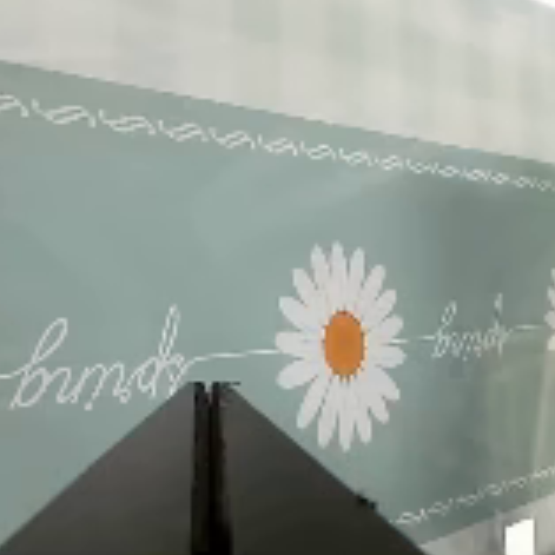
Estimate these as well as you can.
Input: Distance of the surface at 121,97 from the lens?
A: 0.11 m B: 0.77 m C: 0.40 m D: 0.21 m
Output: C
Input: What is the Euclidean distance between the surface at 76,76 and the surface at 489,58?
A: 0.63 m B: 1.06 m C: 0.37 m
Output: C
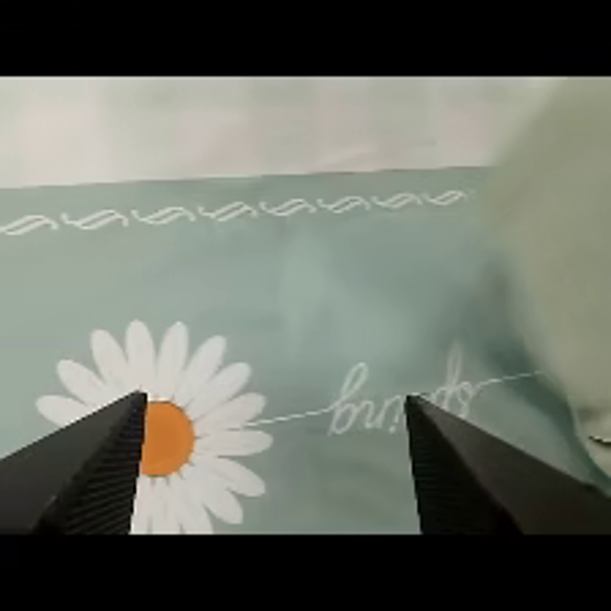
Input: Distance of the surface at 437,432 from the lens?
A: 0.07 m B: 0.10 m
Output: B
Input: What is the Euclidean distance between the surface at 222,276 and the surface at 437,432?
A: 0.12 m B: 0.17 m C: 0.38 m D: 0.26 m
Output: D
